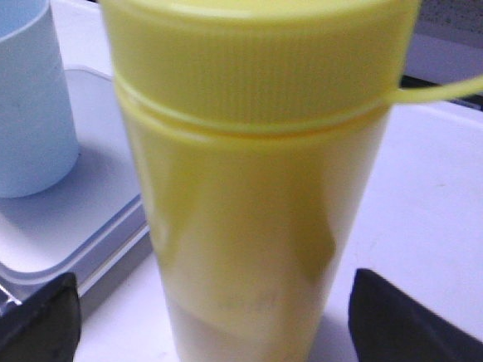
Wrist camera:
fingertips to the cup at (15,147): 12.1 cm
